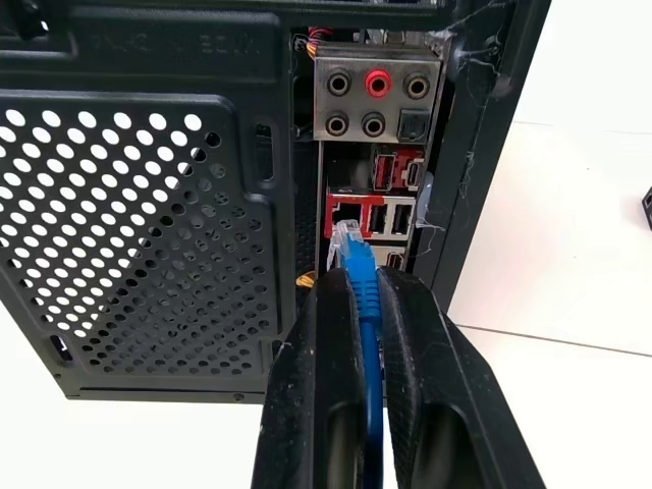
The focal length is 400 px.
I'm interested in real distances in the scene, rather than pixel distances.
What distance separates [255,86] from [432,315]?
0.08m

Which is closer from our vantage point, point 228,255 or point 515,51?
point 515,51

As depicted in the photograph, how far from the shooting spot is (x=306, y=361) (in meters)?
0.06

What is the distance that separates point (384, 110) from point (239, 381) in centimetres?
15.3

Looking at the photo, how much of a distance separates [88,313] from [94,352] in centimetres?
2.8

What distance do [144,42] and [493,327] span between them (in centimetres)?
24.8

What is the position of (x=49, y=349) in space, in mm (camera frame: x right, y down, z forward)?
(-130, 50, 191)

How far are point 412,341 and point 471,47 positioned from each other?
88 mm

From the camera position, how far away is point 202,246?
153 millimetres

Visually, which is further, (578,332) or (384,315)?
(578,332)

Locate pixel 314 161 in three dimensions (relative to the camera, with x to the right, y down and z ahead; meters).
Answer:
(-0.002, -0.028, 0.136)

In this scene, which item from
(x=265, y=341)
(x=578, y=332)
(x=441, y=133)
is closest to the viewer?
(x=441, y=133)

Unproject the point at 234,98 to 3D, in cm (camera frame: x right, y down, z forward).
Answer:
(-2.5, -4.3, 11.7)

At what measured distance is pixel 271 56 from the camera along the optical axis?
0.11m

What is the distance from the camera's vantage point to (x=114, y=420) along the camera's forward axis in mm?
208

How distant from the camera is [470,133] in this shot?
0.416 ft

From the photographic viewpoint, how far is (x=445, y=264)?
0.16m

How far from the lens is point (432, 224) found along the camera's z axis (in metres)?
0.15

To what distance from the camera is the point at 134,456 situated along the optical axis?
19.4cm

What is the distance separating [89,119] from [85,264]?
62mm

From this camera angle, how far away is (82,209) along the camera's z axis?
0.14 m

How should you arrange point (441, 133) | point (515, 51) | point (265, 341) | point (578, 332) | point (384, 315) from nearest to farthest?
point (384, 315), point (515, 51), point (441, 133), point (265, 341), point (578, 332)

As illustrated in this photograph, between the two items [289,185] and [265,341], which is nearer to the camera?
[289,185]
